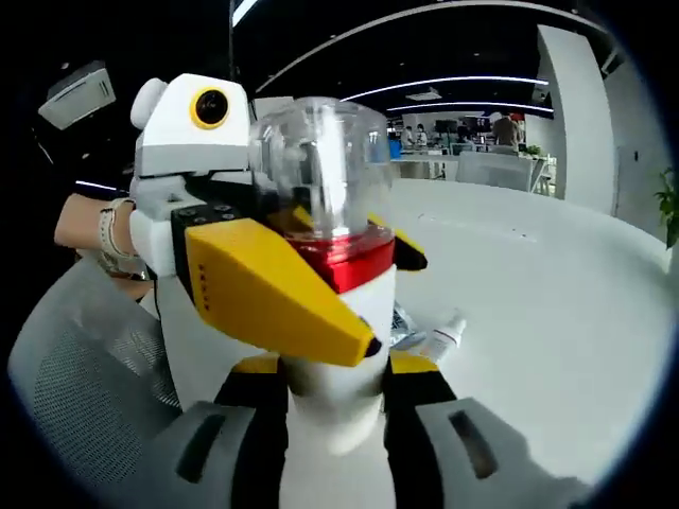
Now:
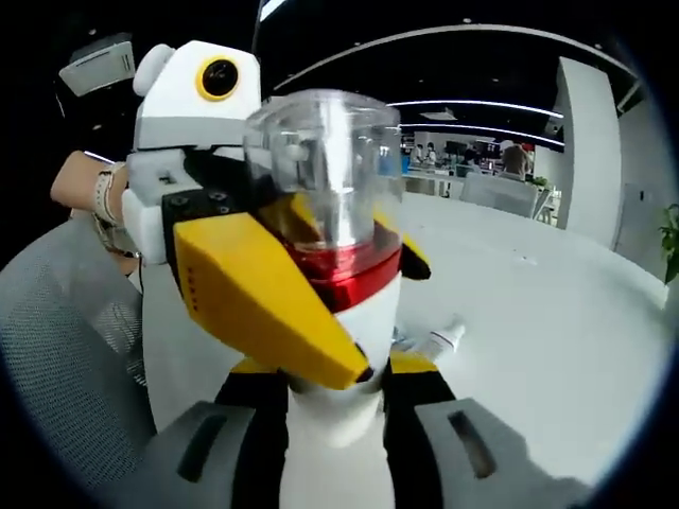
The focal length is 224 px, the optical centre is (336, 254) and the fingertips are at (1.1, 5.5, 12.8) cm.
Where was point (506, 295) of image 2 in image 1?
[505, 279]
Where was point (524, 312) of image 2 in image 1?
[524, 295]
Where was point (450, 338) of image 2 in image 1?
[452, 334]
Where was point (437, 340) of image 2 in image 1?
[440, 338]
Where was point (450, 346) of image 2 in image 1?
[453, 342]
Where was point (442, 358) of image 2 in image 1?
[445, 357]
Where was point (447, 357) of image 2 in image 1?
[450, 355]
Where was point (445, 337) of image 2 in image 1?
[447, 334]
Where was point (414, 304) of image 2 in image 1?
[413, 301]
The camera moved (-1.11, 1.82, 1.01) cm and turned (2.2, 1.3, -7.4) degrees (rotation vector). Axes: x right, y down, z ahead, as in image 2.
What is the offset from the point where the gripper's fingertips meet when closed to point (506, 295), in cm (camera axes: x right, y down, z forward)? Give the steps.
Match in image 1: (505, 279)
Lens distortion: too large to triangulate
Estimated depth ≈ 24.3 cm
Right of the camera ≈ 23.8 cm
Down from the camera ≈ 5.8 cm
Offset = (right, down, depth) − fingertips = (23.8, 5.8, 24.3) − (1.1, 5.5, 12.8) = (22.7, 0.3, 11.5) cm
Is that point where the fingertips would close? no
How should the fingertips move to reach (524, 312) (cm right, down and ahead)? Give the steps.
Match in image 1: (524, 295)
Lens distortion: too large to triangulate
Estimated depth ≈ 20.4 cm
Right of the camera ≈ 24.1 cm
Down from the camera ≈ 7.5 cm
Offset = (right, down, depth) − fingertips = (24.1, 7.5, 20.4) − (1.1, 5.5, 12.8) = (23.0, 2.0, 7.6) cm
Is that point where the fingertips would close? no
